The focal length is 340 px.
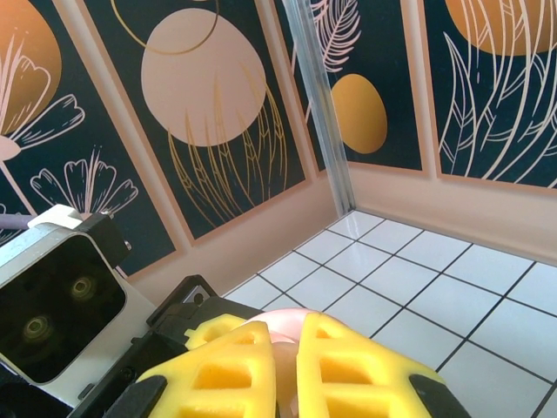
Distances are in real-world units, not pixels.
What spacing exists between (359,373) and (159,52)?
67.5 centimetres

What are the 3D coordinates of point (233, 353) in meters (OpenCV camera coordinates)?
(-0.009, 0.030, 0.072)

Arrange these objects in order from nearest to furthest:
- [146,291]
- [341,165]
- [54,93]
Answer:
[54,93]
[146,291]
[341,165]

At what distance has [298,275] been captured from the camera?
697 millimetres

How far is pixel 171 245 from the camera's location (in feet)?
2.311

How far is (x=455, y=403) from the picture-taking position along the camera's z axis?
0.180 feet

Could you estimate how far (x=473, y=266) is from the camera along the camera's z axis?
570 mm

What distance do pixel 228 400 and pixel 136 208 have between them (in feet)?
2.137

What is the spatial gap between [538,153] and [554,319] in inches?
9.21

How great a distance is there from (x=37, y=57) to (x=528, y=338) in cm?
80.1

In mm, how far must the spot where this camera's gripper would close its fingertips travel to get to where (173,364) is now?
34

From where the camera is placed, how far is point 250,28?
0.696 m

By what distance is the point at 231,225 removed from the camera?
0.769 meters

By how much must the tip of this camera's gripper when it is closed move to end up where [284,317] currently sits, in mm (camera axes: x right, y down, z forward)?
(0, -1, 16)

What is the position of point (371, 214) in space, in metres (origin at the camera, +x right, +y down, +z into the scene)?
(0.224, 0.005, 0.828)

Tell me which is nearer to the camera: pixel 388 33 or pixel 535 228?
pixel 535 228

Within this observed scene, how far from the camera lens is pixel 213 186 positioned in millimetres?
728

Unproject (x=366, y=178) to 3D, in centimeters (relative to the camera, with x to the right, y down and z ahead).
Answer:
(21.5, -8.4, 83.5)

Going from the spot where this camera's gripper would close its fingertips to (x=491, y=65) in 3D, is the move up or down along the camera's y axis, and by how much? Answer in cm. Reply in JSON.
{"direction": "up", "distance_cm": 24.9}

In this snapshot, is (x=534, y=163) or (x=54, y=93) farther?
(x=54, y=93)

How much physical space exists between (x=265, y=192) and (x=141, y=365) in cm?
66.5

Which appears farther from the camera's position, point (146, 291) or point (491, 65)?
point (146, 291)

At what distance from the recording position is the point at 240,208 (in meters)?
0.772

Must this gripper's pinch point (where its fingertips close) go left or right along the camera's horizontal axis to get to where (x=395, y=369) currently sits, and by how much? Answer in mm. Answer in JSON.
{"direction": "right", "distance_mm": 20}

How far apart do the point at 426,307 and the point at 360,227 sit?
0.284m

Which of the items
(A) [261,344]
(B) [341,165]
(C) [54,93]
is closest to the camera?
(A) [261,344]

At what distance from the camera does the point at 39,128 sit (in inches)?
21.41
